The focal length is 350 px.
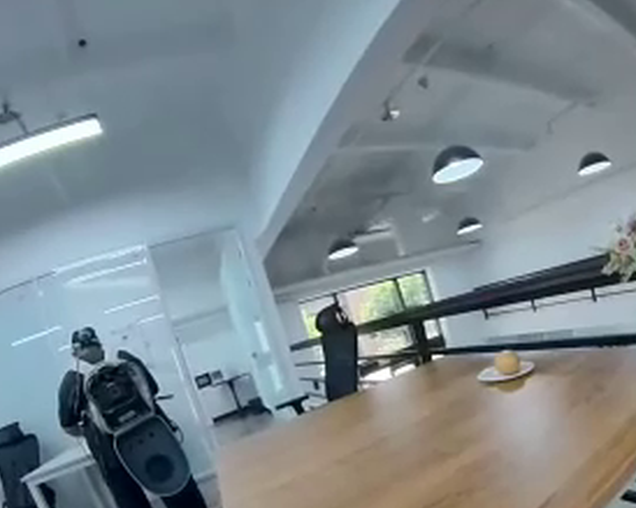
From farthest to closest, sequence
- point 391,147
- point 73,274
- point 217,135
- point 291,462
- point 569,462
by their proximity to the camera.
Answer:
point 391,147
point 217,135
point 73,274
point 291,462
point 569,462

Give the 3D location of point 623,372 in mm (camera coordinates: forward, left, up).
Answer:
(575, -655, -201)

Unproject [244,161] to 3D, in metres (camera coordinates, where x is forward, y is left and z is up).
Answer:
(3.942, 0.780, 1.020)

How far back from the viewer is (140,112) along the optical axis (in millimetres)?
3241

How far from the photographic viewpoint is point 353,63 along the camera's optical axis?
1.721 meters

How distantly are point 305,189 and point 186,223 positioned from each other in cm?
145.5

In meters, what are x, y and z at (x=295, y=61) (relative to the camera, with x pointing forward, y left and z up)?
(2.295, 0.142, 1.244)

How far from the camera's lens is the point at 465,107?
4891 mm

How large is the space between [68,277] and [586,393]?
13.086ft

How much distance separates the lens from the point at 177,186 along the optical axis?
3779 millimetres

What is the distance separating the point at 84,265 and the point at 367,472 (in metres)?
3.660

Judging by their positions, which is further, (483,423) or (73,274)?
(73,274)

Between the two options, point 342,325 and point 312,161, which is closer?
point 342,325

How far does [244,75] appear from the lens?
3161mm

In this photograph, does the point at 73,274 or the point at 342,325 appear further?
the point at 73,274

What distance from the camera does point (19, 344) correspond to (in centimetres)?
279.5

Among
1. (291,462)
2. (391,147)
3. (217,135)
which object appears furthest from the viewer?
(391,147)

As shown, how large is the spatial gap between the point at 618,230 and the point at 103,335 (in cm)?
375.5

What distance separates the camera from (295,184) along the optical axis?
9.324ft

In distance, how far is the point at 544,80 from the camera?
4426 millimetres

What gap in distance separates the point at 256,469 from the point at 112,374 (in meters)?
1.425

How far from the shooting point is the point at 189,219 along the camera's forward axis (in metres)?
3.712

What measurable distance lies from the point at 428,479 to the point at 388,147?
5.295 metres
